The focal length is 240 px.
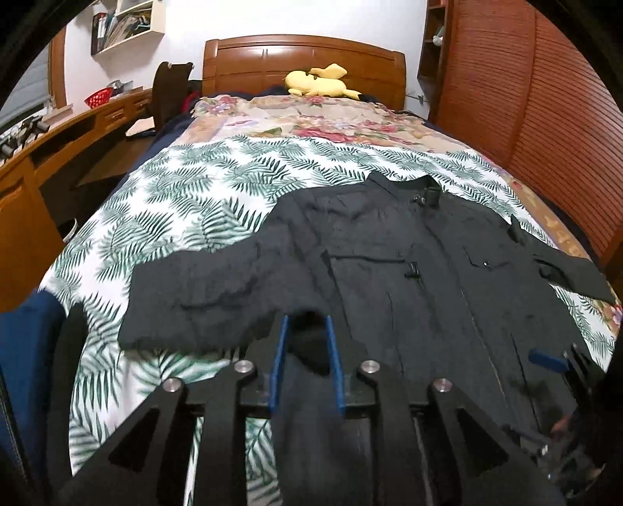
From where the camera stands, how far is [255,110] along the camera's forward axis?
102.7cm

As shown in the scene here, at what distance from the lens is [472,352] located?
0.684ft

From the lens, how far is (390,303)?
0.25 meters

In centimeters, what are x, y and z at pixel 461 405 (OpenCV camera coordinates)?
(4.6, 4.4, 5.1)

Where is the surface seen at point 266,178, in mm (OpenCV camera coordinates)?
(-84, -160, 454)

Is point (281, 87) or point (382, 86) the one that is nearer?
point (281, 87)

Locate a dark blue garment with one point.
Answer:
(22,350)

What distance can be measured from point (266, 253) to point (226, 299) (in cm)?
6.6

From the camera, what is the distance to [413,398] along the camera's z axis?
0.204 ft

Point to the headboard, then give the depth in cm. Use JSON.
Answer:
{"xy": [303, 58], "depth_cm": 116.8}

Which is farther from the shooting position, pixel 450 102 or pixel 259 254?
pixel 450 102

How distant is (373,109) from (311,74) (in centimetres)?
45.9

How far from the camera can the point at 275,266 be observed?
24.6cm

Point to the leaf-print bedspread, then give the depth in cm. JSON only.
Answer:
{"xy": [187, 202], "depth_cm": 37.7}

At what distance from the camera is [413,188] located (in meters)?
0.46

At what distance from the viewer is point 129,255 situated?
28.2cm

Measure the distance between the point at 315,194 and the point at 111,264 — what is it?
1.139 ft

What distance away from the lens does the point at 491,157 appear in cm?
87.2

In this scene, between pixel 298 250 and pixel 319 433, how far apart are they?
0.637 feet

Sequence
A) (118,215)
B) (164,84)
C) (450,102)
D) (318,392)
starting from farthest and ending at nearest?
(450,102) > (164,84) > (118,215) > (318,392)
